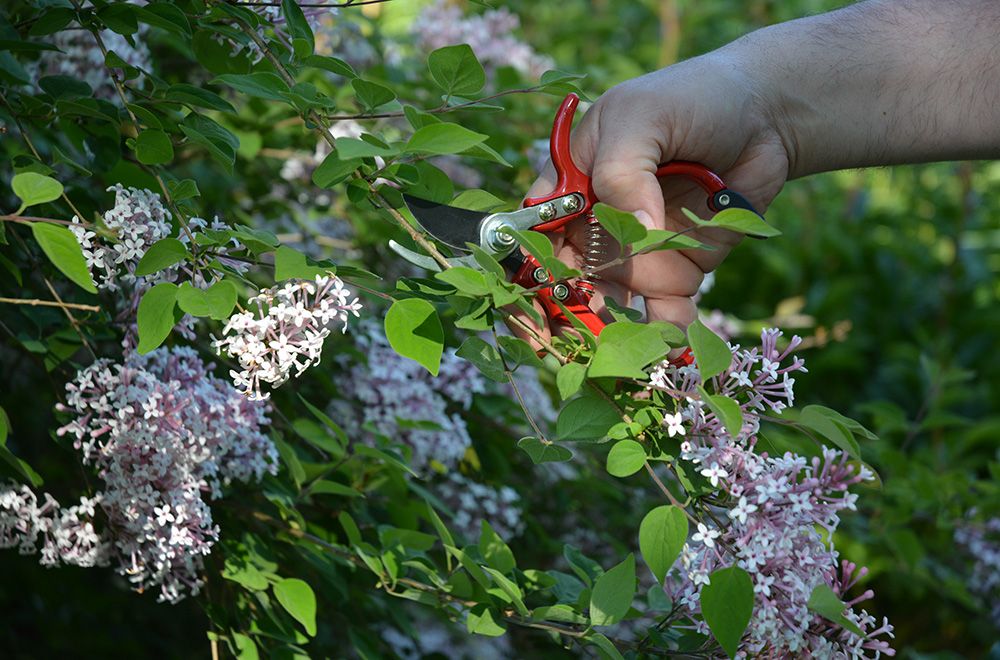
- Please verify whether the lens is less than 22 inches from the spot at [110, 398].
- No
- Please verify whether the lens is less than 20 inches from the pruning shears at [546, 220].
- No
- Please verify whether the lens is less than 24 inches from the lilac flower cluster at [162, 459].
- No
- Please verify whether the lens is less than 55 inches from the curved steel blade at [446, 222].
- Yes
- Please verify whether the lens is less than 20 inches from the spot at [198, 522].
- No
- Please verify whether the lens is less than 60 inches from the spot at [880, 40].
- Yes
